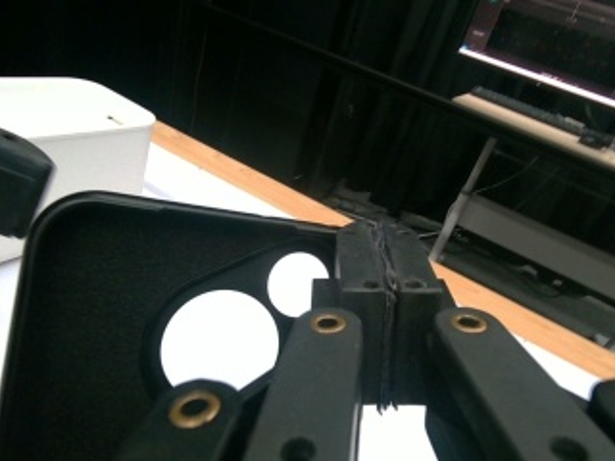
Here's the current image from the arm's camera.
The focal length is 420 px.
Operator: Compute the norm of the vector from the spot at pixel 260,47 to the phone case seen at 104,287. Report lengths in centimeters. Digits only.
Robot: 146.1
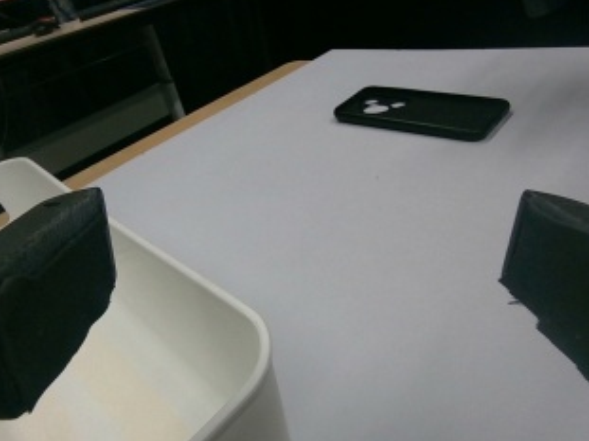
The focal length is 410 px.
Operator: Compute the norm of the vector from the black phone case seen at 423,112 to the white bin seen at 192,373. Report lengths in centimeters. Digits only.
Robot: 35.4
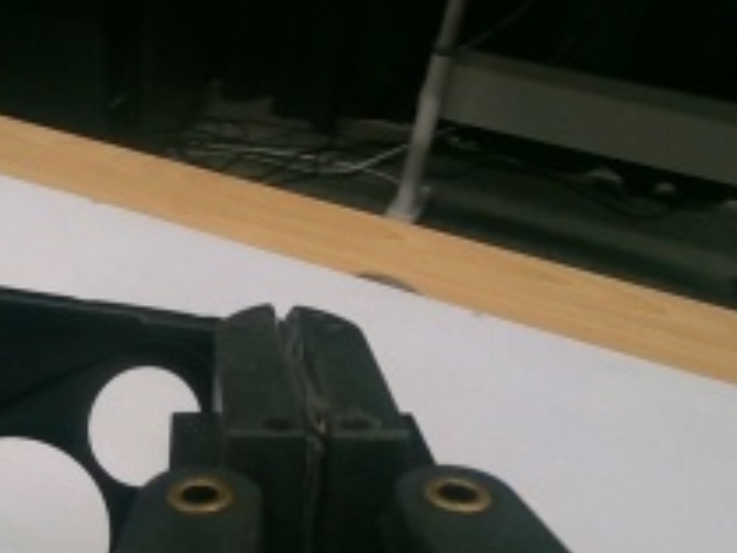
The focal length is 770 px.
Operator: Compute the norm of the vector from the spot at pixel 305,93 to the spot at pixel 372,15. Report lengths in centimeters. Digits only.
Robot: 25.9
